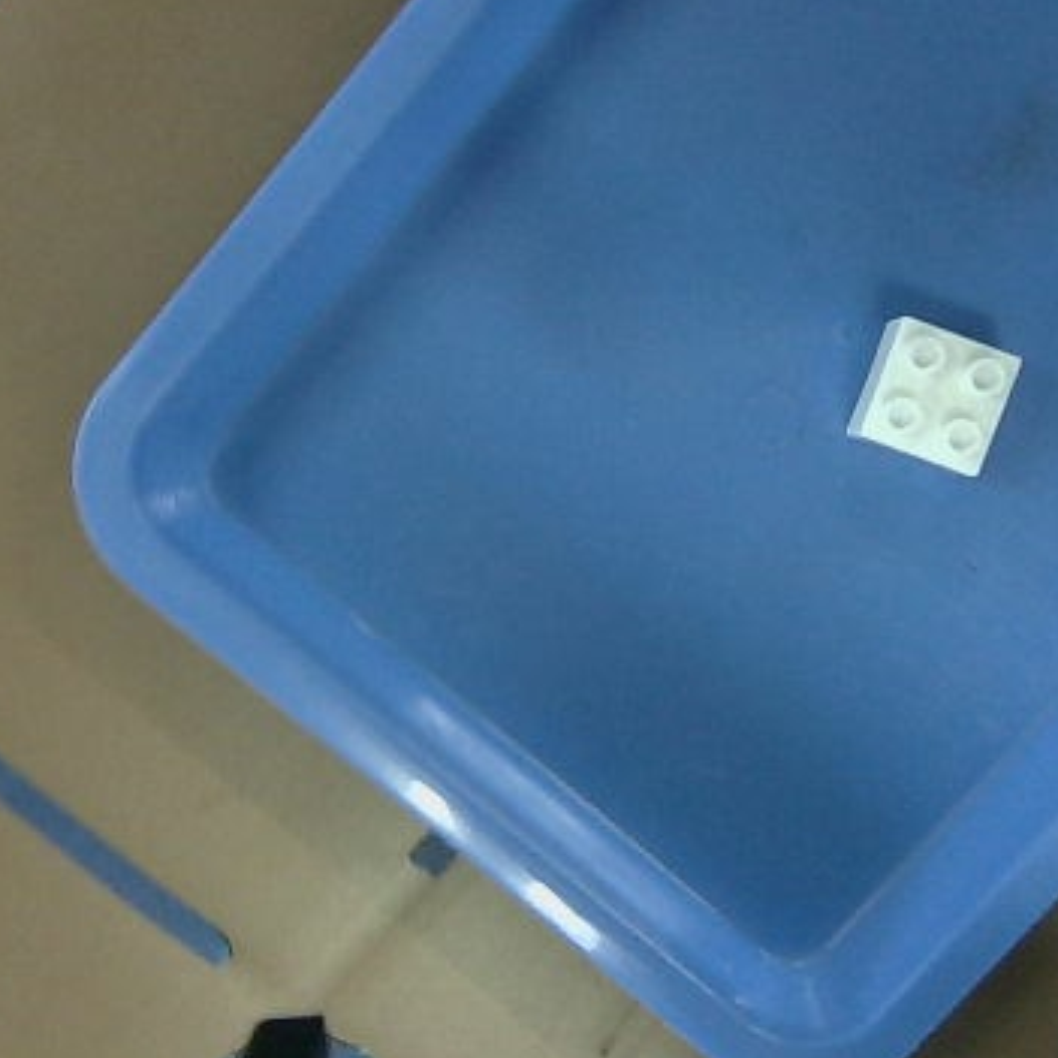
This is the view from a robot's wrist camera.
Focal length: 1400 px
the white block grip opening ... 3.4 cm
